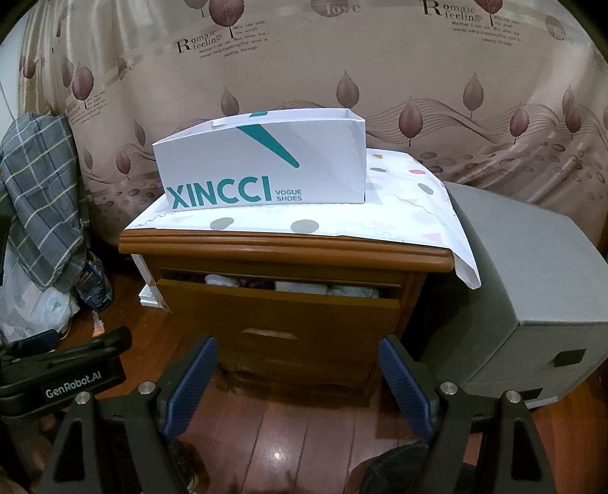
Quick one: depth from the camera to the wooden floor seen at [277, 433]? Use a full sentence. The range from the camera to the wooden floor seen at [277, 433] is 472 mm.
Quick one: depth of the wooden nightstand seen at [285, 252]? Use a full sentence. The range from the camera to the wooden nightstand seen at [285, 252] is 268 mm.
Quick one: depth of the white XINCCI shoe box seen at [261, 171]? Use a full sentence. The range from the camera to the white XINCCI shoe box seen at [261, 171] is 307 mm.
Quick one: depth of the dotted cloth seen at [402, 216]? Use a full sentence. The range from the camera to the dotted cloth seen at [402, 216] is 295 mm.
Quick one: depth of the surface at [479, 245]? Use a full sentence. The range from the camera to the surface at [479, 245] is 305 mm.
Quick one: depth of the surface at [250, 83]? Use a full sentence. The range from the camera to the surface at [250, 83] is 503 mm.
